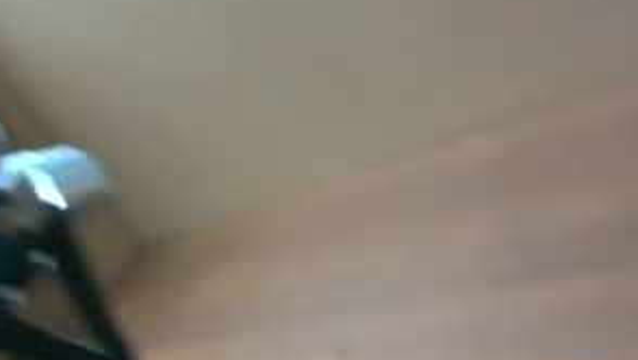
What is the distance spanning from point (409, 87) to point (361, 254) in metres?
0.186

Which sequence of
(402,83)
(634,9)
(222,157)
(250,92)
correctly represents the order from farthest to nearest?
(222,157)
(250,92)
(402,83)
(634,9)

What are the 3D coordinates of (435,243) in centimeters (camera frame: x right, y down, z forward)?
(9.3, 5.2, 60.6)

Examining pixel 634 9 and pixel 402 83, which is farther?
pixel 402 83

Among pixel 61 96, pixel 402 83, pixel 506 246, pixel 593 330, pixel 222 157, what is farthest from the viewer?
pixel 61 96

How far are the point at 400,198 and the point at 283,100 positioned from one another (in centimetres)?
19.7

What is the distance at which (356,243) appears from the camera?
692 millimetres

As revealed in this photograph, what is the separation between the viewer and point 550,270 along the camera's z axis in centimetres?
49.7

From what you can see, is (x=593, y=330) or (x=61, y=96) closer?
(x=593, y=330)

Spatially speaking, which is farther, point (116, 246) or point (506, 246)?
point (116, 246)

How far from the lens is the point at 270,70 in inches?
31.52

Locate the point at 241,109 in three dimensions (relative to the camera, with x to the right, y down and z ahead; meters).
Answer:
(-0.096, -0.087, 0.857)

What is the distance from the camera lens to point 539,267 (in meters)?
0.506

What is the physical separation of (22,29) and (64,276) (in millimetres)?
760

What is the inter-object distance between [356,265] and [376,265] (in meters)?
0.027

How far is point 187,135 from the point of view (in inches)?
36.72

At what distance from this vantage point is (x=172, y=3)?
0.797 meters

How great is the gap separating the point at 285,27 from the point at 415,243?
0.280 meters

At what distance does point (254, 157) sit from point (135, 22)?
226mm

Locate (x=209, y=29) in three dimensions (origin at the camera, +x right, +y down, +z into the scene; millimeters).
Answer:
(-127, -174, 797)

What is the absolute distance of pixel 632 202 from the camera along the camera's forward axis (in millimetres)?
504

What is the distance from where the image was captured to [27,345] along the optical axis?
0.267 metres

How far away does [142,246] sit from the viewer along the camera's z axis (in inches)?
44.71
